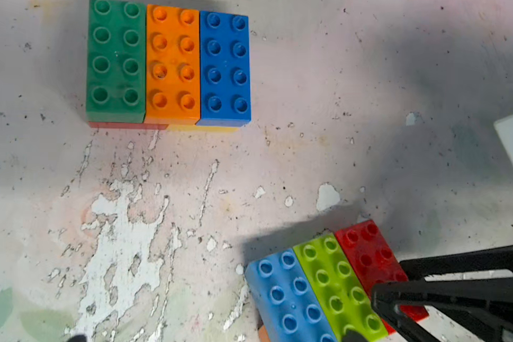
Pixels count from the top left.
Prompt: how much do we translate the arm in the plane perpendicular to the gripper's axis to target the dark green brick at column 115, row 59
1. 2.2 inches to the left, 1.3 inches up 2. 2.2 inches to the right, 1.3 inches down 3. 2.2 inches to the right, 1.3 inches up 4. 2.2 inches to the left, 1.3 inches down
Response: 1.

Prompt: Is the gripper more to the left than the orange brick at column 172, row 64 is?
1. Yes 2. No
Response: 2.

Prompt: Given the wrist camera frame, should the end effector be moved up or down to point directly at the dark blue brick at column 226, row 67?
1. down 2. up
Response: 2.

Prompt: I need to line up with the dark blue brick at column 226, row 67. How far sideways? Measure in inches.
Response: 0.3 inches to the right

Prompt: Find how much the orange brick at column 172, row 64 is above or below the end effector axis, per the wrist camera.
1. 1.1 inches up 2. 1.1 inches down
Response: 1.

Prompt: What's the along-axis gap between the gripper tips and the dark green brick at column 115, row 59?
1. 5.4 inches 2. 2.7 inches
Response: 1.

